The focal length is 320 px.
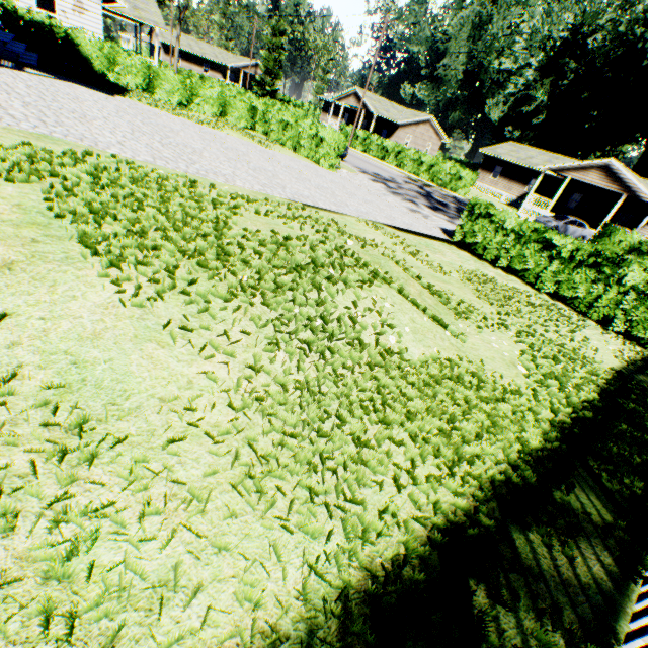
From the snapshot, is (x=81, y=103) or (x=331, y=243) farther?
(x=81, y=103)

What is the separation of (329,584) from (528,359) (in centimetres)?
472

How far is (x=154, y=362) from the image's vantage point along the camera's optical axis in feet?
6.97

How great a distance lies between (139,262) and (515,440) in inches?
139

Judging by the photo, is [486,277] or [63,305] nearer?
[63,305]

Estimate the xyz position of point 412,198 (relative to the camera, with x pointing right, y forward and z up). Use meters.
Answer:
(5.47, 20.02, 7.72)

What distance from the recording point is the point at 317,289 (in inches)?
134

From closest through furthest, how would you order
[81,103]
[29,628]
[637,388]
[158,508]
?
[29,628]
[158,508]
[637,388]
[81,103]

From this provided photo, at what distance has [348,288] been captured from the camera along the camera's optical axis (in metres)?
3.70

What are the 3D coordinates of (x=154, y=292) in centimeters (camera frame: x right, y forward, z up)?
(-123, 236, 23)

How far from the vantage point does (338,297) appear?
139 inches

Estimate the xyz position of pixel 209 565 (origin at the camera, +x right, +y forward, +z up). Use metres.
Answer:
(-0.52, 1.48, -1.10)

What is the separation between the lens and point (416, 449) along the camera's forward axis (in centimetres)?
234

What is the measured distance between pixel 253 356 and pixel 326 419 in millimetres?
735

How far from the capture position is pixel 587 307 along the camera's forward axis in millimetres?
9938

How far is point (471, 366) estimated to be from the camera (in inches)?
162

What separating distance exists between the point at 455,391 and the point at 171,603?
2895mm

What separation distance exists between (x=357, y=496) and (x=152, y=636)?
116 cm

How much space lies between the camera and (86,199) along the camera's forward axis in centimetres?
307

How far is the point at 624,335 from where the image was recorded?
972 cm

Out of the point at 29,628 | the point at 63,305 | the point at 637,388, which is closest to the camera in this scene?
the point at 29,628

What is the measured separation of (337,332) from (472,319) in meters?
3.53

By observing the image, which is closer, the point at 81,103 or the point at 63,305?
the point at 63,305
